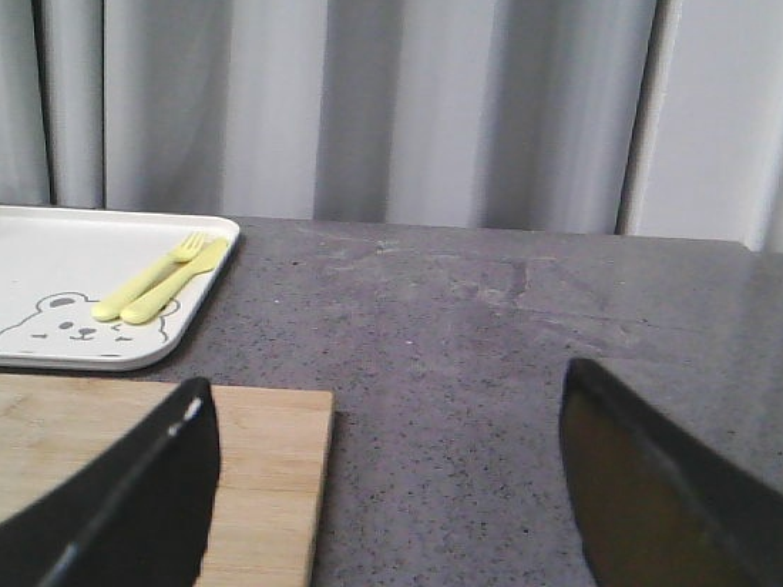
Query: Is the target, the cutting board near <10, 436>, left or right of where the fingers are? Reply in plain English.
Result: Left, no doubt.
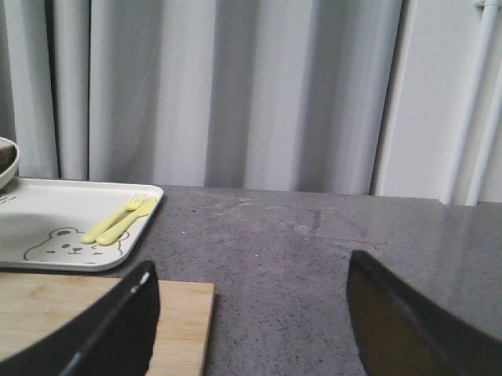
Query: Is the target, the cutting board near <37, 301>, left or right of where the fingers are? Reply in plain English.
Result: Left, no doubt.
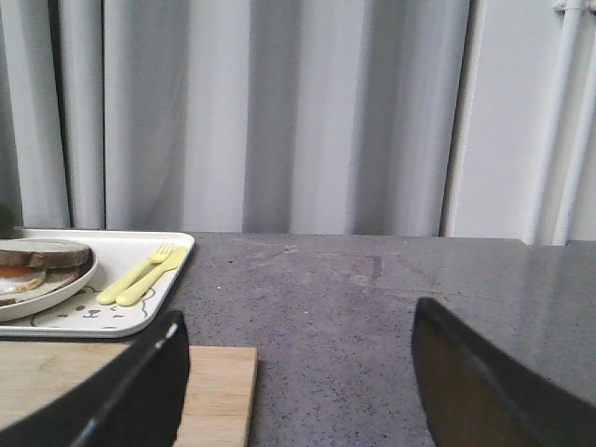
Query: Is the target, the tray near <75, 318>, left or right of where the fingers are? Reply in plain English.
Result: Left, no doubt.
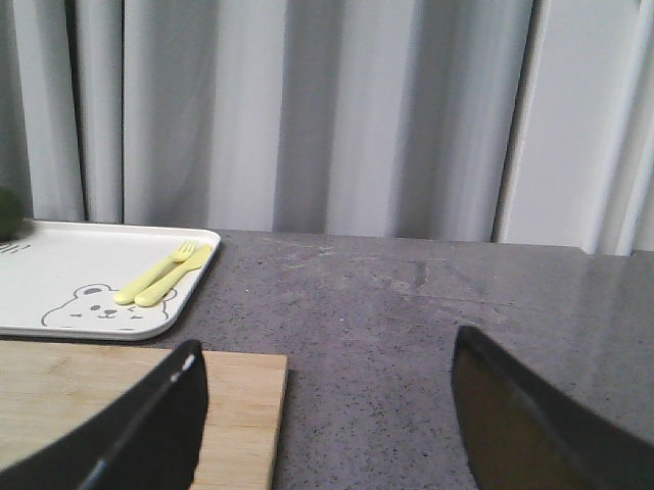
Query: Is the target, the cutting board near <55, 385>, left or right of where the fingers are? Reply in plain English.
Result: Left, no doubt.
